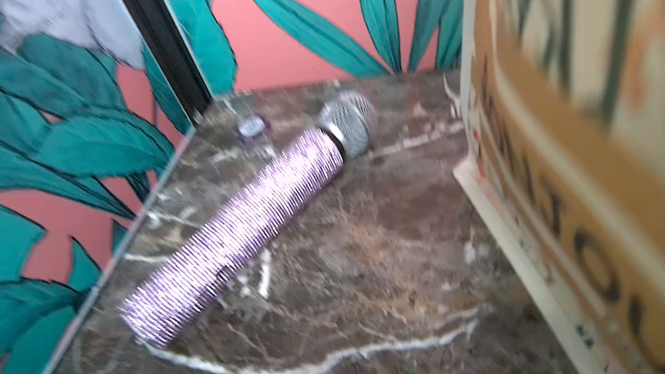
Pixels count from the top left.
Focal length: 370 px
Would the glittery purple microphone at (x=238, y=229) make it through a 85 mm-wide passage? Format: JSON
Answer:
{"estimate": true}
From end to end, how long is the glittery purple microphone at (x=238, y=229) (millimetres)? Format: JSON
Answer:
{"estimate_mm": 232}
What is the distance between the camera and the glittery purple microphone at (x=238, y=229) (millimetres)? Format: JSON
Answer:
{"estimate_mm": 263}
